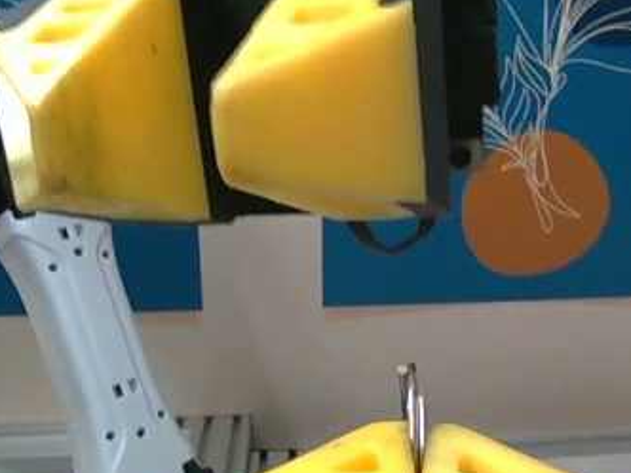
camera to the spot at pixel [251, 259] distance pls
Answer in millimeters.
approximately 775 mm
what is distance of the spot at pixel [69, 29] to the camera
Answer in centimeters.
approximately 13.9 cm
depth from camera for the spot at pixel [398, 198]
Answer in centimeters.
approximately 12.4 cm
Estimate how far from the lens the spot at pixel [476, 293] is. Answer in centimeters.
approximately 79.6 cm
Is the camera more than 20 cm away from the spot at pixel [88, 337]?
yes
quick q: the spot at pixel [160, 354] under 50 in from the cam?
yes
